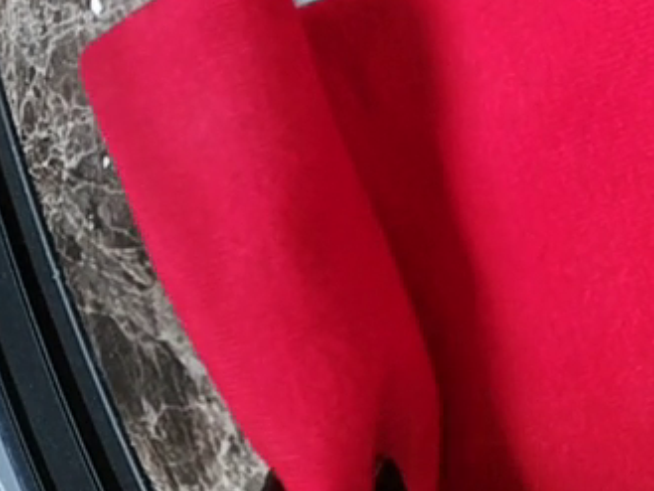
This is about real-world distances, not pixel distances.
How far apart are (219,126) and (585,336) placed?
0.046 m

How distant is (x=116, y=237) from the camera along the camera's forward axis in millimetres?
132

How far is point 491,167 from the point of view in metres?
0.077

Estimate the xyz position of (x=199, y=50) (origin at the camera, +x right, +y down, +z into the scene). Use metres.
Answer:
(-0.014, -0.021, 0.072)

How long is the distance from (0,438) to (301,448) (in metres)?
0.140

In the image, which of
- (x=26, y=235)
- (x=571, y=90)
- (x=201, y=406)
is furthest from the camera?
(x=26, y=235)

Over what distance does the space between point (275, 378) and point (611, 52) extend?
5.0cm

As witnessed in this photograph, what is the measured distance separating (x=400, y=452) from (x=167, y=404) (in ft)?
0.215

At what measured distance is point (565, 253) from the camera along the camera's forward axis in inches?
2.82

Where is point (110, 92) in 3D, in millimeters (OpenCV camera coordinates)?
(-26, -19, 79)

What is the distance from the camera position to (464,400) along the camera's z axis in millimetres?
81

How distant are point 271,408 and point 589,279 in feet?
0.121

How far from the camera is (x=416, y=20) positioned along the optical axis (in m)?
0.082

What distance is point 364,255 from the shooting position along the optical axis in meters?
0.076

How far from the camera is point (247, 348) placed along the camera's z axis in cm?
7.2

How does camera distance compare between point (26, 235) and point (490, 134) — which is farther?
point (26, 235)

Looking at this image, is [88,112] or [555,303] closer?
[555,303]

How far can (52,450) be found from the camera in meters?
0.156

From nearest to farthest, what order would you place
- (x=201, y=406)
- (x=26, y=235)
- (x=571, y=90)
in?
(x=571, y=90) < (x=201, y=406) < (x=26, y=235)

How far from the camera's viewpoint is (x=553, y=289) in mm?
73

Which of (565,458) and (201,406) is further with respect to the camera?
(201,406)

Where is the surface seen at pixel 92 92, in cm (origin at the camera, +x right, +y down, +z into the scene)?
(-2.9, -1.9, 8.0)
